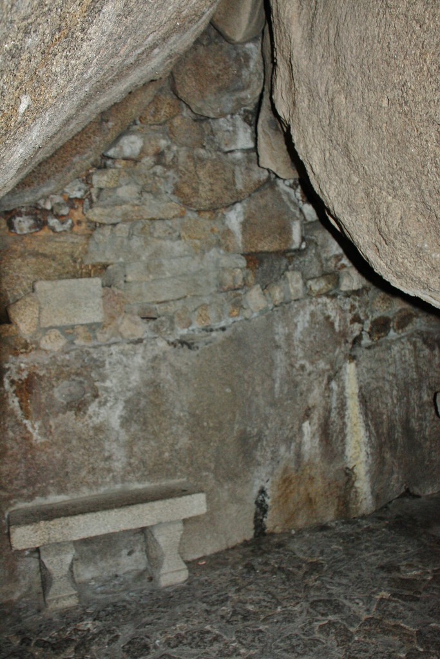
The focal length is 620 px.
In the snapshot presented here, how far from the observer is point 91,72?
183 cm

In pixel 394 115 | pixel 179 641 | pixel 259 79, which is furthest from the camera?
pixel 259 79

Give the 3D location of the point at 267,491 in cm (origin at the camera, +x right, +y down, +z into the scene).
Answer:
(26, 88, 335)

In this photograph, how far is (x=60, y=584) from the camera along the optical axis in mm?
2822

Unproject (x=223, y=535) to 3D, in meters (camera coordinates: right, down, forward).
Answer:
(0.02, 1.10, 3.28)

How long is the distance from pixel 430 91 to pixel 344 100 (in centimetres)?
56

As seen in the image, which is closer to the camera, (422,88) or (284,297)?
(422,88)

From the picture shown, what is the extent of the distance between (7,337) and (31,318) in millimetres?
135

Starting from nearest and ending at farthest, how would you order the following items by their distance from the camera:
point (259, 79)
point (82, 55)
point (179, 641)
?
1. point (82, 55)
2. point (179, 641)
3. point (259, 79)

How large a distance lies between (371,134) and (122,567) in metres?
2.31

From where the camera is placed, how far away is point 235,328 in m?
3.19

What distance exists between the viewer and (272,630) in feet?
8.63

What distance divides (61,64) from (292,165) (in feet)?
6.01

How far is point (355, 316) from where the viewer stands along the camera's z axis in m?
3.49

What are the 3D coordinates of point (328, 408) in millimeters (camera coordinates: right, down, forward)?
(605, 445, 3449)

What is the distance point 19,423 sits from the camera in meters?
2.82

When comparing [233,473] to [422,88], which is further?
[233,473]

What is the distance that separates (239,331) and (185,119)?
108 cm

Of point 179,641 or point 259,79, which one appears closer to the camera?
point 179,641

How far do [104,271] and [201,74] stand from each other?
1049 mm

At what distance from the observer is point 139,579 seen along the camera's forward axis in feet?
9.98

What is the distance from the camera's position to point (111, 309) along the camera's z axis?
2.93 meters

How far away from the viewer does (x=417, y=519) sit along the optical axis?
11.5 feet
